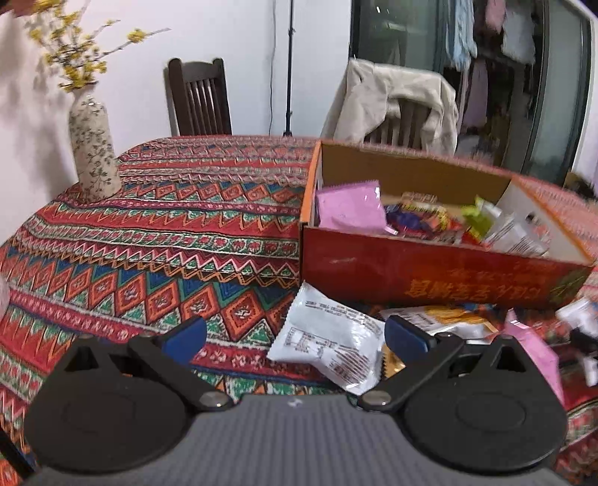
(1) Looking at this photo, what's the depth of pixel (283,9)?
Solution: I'd estimate 125.3 centimetres.
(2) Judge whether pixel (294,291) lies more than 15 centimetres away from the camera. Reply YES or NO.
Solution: YES
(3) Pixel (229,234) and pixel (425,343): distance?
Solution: About 25.1 centimetres, straight-line.
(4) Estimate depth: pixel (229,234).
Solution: It's about 30.6 centimetres away.
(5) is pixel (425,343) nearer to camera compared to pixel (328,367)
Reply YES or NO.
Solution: YES
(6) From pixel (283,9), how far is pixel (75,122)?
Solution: My estimate is 162.7 centimetres.
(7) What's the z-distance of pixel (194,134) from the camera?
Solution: Its depth is about 83.6 centimetres.
